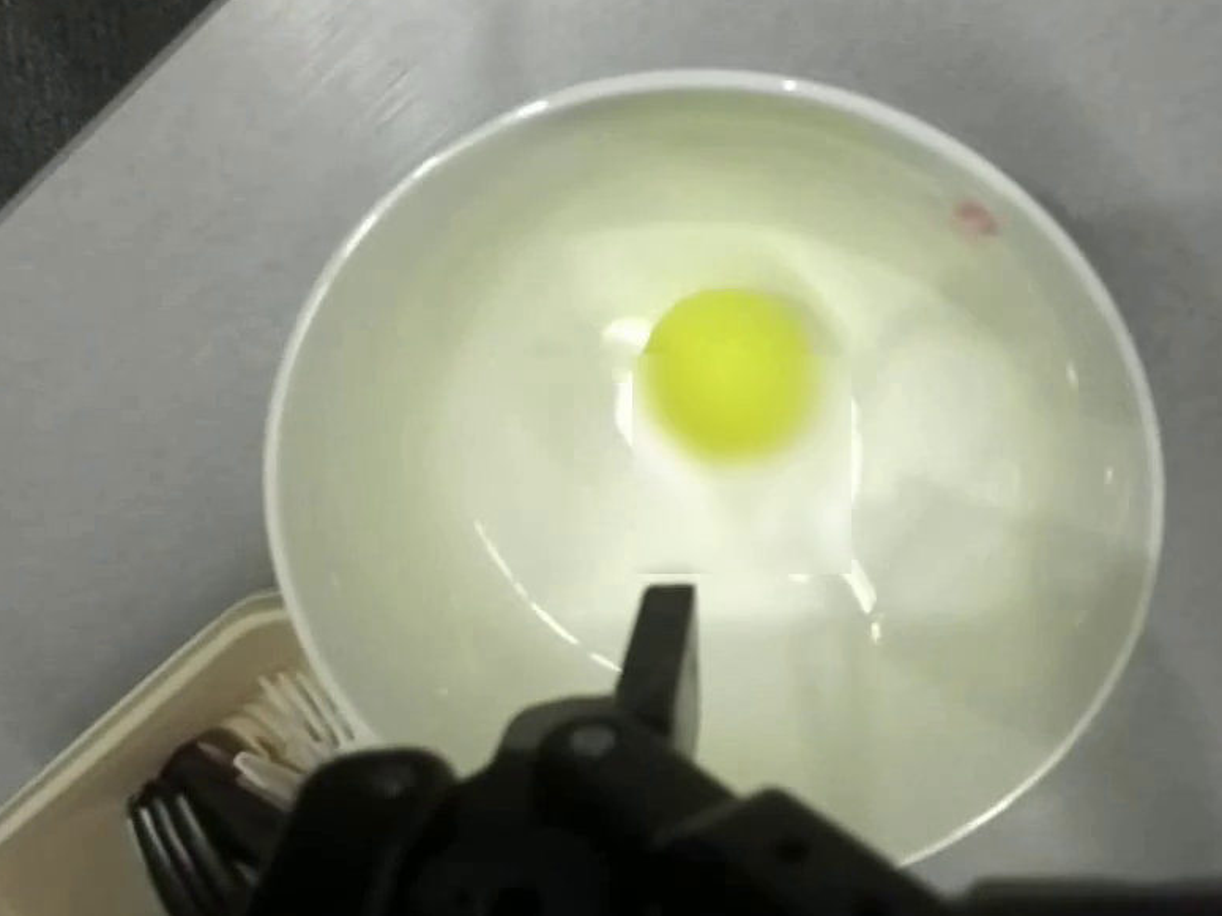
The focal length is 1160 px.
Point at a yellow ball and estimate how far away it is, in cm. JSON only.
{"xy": [729, 376], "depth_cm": 25.0}
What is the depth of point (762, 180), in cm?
24.4
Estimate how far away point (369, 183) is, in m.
0.280
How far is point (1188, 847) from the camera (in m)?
0.340
